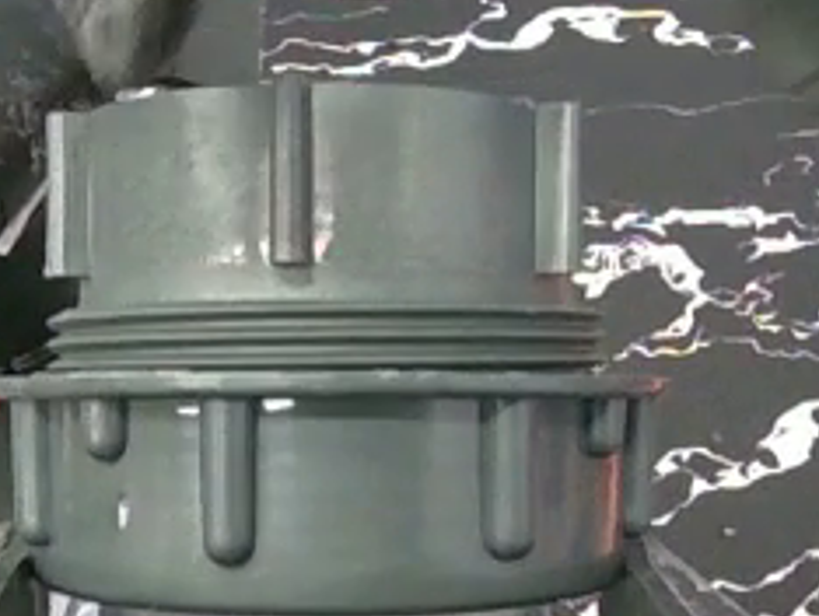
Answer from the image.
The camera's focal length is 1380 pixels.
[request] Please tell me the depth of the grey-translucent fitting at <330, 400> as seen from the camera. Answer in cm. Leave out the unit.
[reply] 11.4
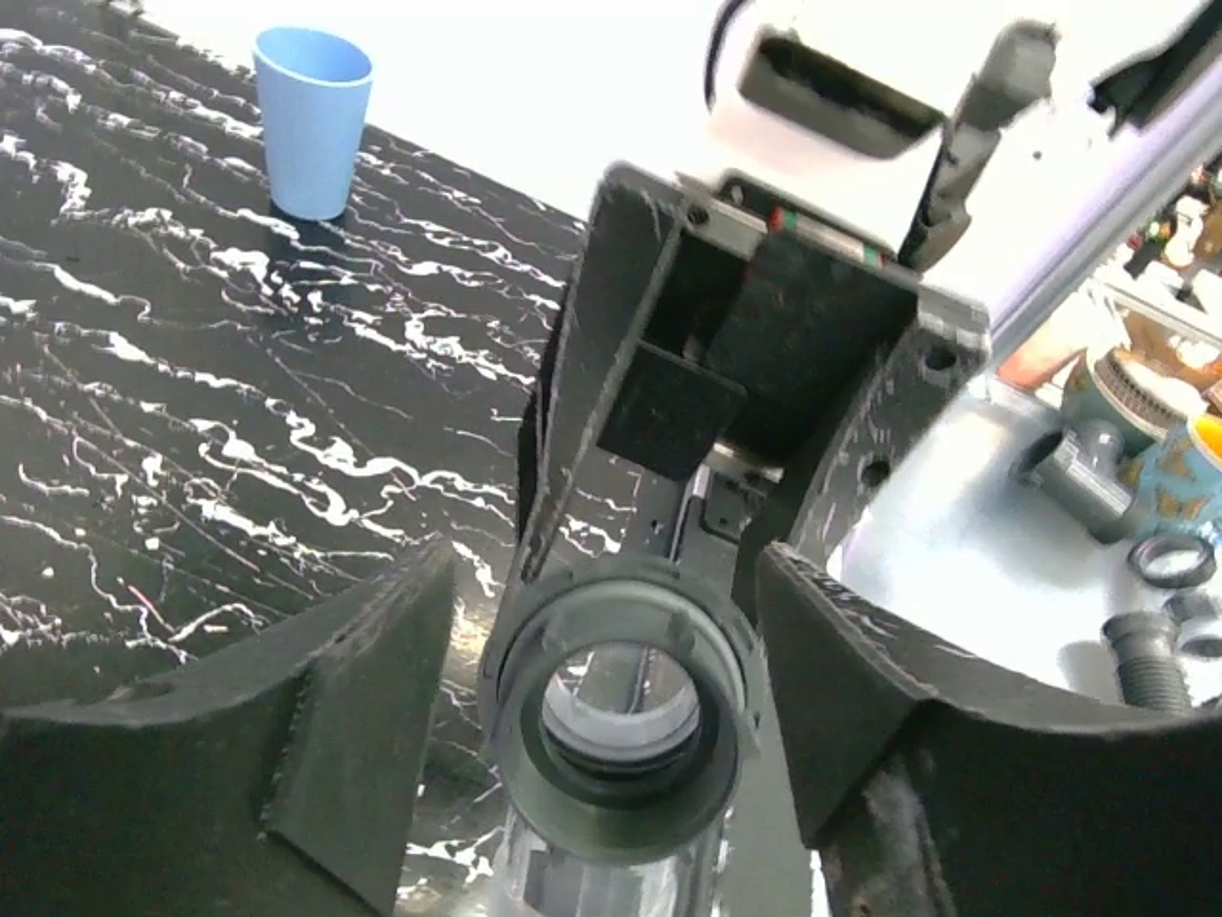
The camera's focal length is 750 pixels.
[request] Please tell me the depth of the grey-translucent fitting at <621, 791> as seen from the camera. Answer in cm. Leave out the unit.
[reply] 17.7
